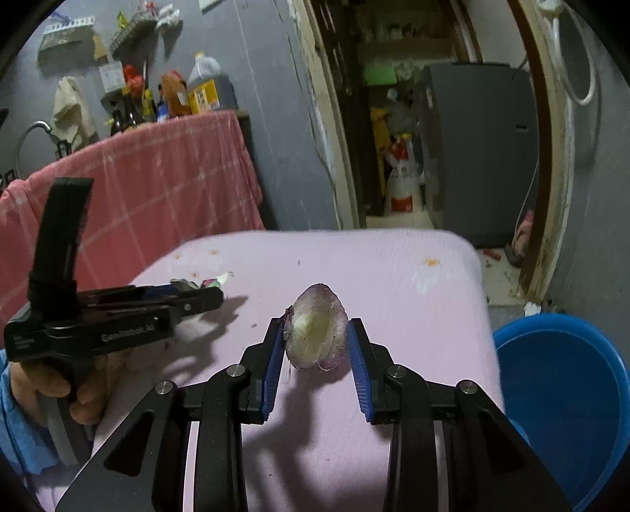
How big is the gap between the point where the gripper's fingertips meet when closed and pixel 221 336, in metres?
0.09

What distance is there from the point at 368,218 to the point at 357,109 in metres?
0.69

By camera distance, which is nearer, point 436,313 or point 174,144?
point 436,313

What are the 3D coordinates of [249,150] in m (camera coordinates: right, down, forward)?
(-0.195, -0.344, 0.671)

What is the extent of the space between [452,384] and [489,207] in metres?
1.05

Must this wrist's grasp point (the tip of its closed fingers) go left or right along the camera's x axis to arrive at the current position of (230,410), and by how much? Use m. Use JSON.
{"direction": "left", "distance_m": 0.024}

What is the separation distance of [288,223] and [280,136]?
0.920ft

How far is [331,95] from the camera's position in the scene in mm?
537

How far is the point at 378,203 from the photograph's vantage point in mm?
1479

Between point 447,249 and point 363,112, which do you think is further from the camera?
point 363,112

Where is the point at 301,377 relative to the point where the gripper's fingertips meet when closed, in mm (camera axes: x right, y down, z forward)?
(-7, 31, 2)

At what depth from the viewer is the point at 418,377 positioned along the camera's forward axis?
0.229ft

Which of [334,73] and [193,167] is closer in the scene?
[193,167]

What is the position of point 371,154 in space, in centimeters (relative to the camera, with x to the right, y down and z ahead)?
(35.5, -64.5, 131.6)

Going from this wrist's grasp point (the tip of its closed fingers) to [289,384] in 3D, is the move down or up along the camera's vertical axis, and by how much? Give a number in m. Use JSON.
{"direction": "down", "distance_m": 0.035}

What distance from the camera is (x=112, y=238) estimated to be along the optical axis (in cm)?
29.5

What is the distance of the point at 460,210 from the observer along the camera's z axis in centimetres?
89.8

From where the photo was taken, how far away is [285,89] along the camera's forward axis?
1.771ft

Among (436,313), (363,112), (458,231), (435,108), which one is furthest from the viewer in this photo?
(363,112)

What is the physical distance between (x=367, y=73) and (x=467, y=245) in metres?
1.63

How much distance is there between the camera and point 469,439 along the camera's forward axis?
42 mm

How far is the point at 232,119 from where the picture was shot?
536 mm

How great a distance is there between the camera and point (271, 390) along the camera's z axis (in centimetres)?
7.5

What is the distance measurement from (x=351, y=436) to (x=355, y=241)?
0.685 feet

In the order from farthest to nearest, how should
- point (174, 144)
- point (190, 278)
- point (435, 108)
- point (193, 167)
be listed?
point (435, 108), point (193, 167), point (174, 144), point (190, 278)

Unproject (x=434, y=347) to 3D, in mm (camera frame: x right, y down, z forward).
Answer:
(73, 51, 125)
